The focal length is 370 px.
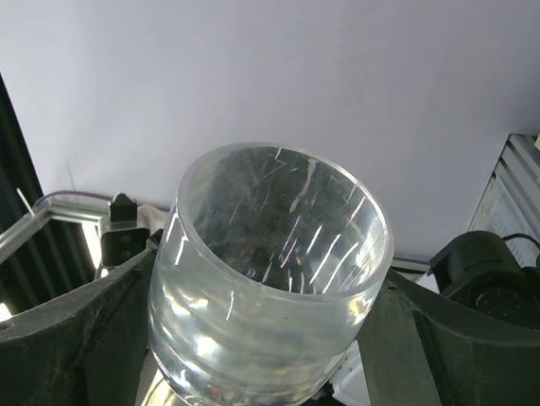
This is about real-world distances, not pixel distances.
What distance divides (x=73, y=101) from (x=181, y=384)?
2.412ft

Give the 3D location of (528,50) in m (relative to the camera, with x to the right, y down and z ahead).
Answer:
(0.358, -0.211, 0.514)

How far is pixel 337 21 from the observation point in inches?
21.27

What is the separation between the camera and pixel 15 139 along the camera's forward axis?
6.627ft

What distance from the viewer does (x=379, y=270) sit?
10.5cm

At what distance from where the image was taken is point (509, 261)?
33.8 centimetres

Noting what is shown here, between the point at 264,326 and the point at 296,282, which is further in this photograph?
the point at 296,282

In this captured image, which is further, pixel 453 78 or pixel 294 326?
pixel 453 78

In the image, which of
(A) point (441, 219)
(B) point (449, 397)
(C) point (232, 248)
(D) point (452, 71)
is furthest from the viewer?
(A) point (441, 219)

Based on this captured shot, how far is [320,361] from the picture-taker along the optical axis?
10.6 centimetres

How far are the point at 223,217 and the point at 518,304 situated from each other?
1.025ft

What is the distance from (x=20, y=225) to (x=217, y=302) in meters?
0.874

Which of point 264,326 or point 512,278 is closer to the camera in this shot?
point 264,326

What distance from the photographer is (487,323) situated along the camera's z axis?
0.258 feet

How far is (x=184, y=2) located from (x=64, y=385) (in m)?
0.605

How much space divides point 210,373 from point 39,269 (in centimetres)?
286.8

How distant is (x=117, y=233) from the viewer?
0.310 metres

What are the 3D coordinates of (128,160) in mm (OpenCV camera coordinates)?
(-292, -88, 758)

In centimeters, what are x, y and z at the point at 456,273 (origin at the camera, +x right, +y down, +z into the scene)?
(17.6, 6.6, 35.0)

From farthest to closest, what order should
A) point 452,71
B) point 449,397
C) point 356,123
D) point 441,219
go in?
point 441,219, point 356,123, point 452,71, point 449,397

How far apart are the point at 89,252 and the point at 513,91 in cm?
288.1

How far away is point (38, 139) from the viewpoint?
2.552ft

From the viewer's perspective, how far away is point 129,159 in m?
0.756
